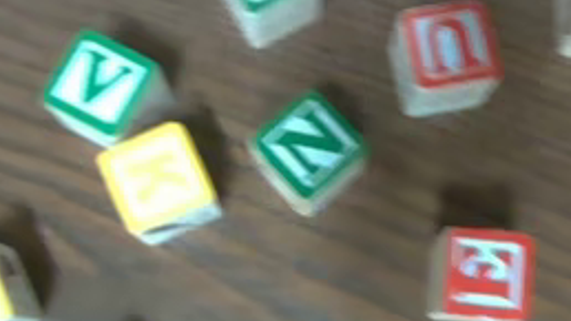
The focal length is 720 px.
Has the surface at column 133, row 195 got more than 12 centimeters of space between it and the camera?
Yes
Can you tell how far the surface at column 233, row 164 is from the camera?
27.8 centimeters
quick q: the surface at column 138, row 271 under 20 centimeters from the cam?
No
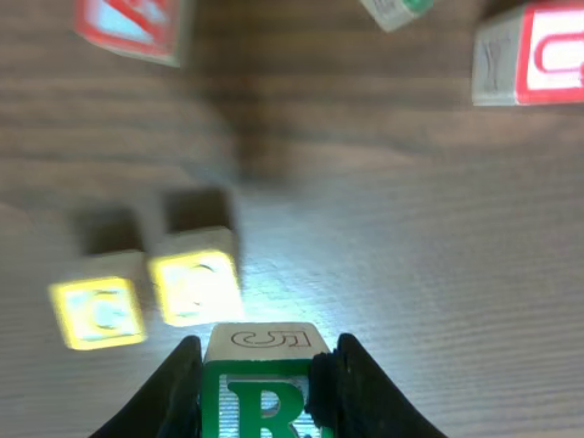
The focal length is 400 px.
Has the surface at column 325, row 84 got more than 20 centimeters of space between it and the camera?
No
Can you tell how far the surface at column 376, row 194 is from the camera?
18.2 centimeters
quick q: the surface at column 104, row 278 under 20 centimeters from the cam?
Yes
